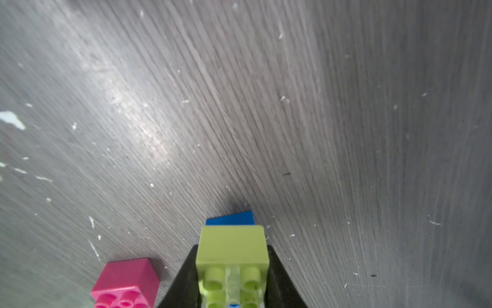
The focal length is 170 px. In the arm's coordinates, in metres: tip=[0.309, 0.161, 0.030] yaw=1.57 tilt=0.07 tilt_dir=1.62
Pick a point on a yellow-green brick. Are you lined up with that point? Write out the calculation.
Yellow-green brick: at (233, 250)
Spot straight below the gripper: (238, 253)
Gap right in the picture ≈ -0.003 m
Gap up in the picture ≈ 0.019 m
Picture right, in the arm's axes = (cos(yaw), sin(yaw)) = (cos(1.57), sin(1.57)) = (0.001, 1.000)
Picture up, in the arm's axes = (-sin(yaw), cos(yaw)) = (-1.000, 0.001)
Move = gap right * picture right + gap up * picture up = -0.003 * (0.001, 1.000) + 0.019 * (-1.000, 0.001) = (-0.019, -0.003) m
Goal = tip + move = (0.309, 0.161) + (-0.019, -0.003) = (0.290, 0.158) m
Distance to move = sqrt((-0.019)^2 + (-0.003)^2) = 0.019 m
Lined up (within 0.02 m)? 0.019 < 0.02, so yes
